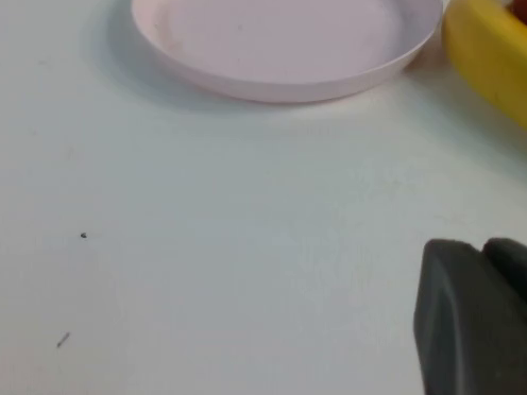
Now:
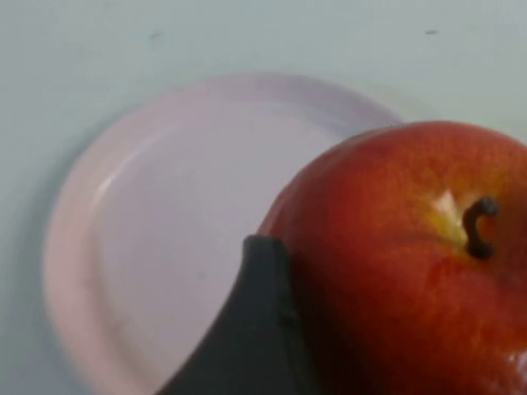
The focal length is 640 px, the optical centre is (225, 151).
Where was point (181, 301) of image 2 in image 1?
[227, 34]
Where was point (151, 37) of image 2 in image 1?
out of view
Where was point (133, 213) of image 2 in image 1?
out of view
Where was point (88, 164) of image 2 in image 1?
out of view
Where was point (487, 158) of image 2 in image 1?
out of view
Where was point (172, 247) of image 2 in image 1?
[225, 10]
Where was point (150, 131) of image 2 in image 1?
out of view
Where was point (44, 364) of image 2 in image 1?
[119, 56]
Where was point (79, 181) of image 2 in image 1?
out of view
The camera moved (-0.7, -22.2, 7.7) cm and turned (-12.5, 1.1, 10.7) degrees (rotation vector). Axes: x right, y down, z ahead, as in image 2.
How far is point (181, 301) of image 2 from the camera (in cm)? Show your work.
In image 1: (227, 34)
Lens distortion: small
Corrected for the turn = (227, 34) rotated by (12.5, -1.1, -10.7) degrees = (178, -115)
Shift in y = -115 − 301 = -416 px
Pixels from centre = -115 − 151 = -266 px
Depth = (focal length × move down − pixels from centre × move ahead) ÷ shift = (640 × (-22.2) − (-266) × 7.7) ÷ (-416) = (-14208 − (-2048.2)) ÷ (-416) = -12159.8 ÷ (-416) = 29.2 cm
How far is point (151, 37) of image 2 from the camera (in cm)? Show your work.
In image 1: out of view, so can't triangulate
Depth ≈ 39.3 cm
